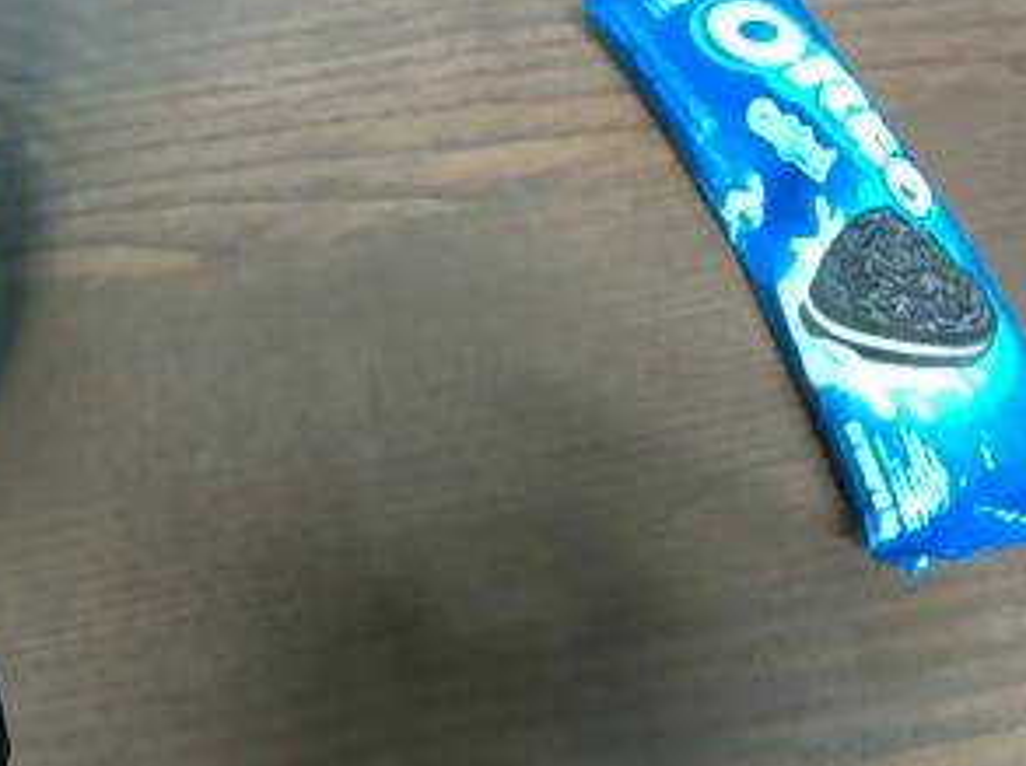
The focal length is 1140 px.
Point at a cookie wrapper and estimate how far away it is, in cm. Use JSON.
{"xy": [971, 466], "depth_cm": 24.2}
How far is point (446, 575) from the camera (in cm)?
26.1
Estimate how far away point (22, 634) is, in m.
0.260
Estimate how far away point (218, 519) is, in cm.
27.3
